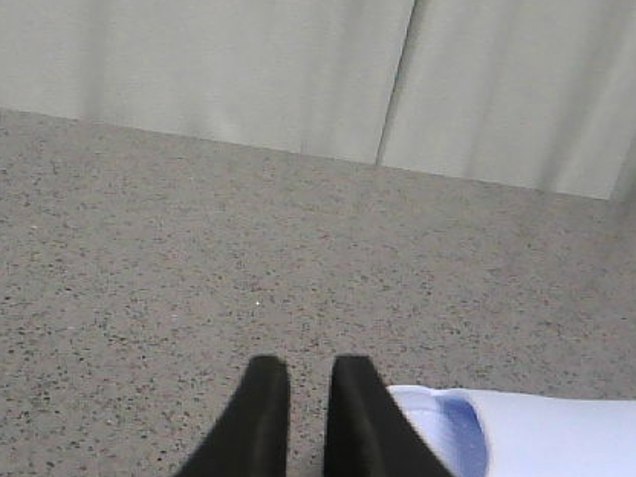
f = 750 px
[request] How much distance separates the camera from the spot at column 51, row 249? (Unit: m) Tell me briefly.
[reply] About 0.406 m.
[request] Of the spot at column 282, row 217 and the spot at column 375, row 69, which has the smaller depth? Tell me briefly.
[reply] The spot at column 282, row 217 is nearer.
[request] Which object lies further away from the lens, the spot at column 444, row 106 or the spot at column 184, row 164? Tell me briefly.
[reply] The more distant is the spot at column 444, row 106.
